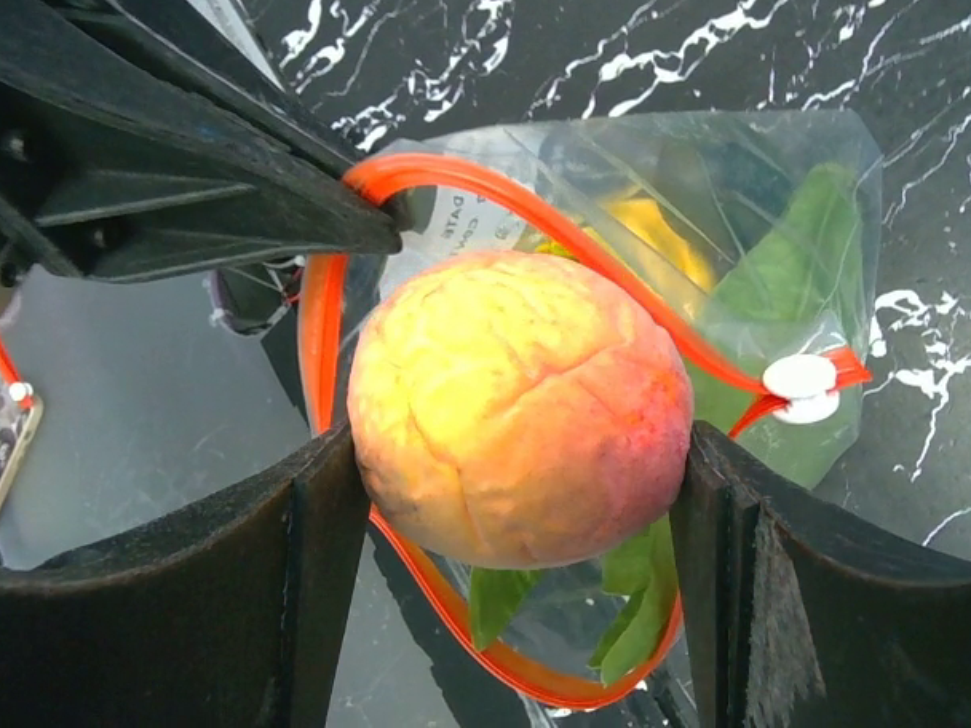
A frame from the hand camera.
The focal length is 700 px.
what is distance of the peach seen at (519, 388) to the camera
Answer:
~11.3cm.
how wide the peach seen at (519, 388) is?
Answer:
~6.2cm.
